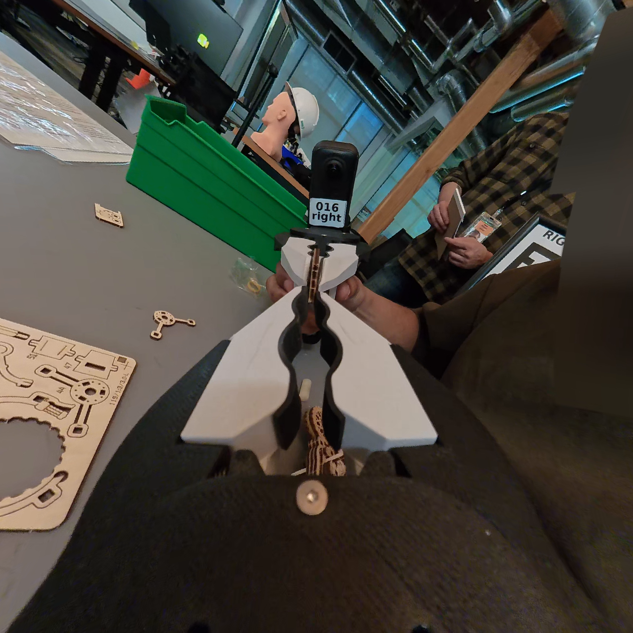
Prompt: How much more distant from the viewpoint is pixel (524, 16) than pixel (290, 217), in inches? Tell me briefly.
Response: My estimate is 63.2 inches.

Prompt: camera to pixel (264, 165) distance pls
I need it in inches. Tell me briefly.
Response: 60.8 inches from the camera.

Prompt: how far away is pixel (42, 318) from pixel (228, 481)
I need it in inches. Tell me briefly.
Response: Best guess: 7.0 inches.

